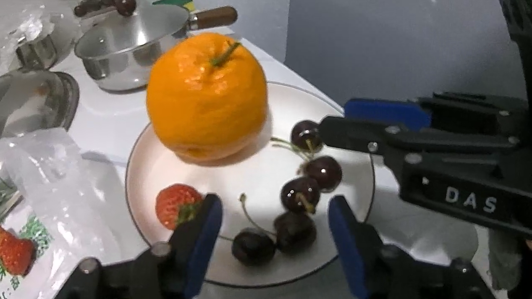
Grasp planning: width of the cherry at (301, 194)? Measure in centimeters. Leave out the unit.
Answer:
3
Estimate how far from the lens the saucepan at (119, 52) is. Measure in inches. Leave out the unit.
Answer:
9
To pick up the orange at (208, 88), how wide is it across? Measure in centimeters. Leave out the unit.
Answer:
8
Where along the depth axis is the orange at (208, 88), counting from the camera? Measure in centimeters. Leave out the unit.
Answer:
15
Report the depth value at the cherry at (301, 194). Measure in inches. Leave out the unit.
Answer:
6
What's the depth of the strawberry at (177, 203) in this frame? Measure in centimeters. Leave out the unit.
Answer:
15
